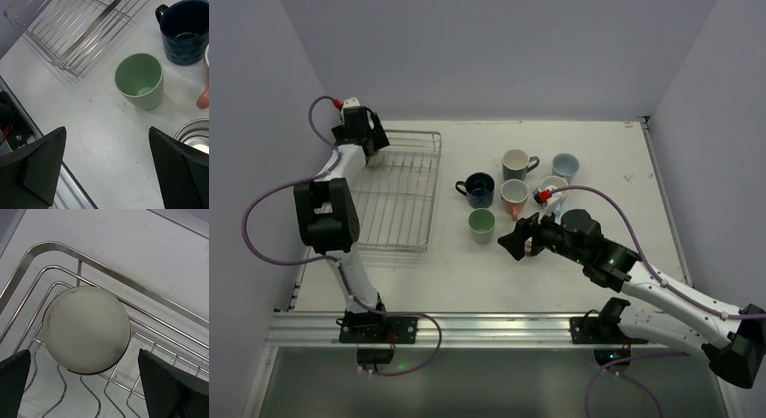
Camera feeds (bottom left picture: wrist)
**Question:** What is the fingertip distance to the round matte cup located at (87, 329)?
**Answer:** ~2.8 cm.

